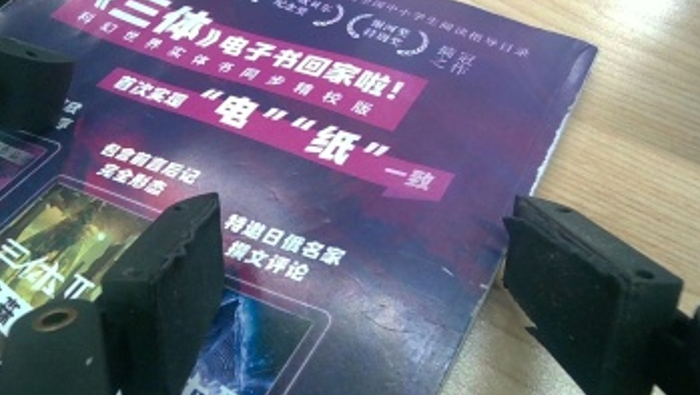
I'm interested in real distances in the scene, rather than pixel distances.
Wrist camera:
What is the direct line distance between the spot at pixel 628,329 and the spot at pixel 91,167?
Straight line: 12.9 centimetres.
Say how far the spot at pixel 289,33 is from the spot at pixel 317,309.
Roughly 9.7 centimetres.
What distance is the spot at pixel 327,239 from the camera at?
It's 10.7 centimetres away.
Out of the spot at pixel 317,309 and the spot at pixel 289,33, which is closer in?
I'd say the spot at pixel 317,309.
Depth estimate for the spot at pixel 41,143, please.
12.4 centimetres from the camera.
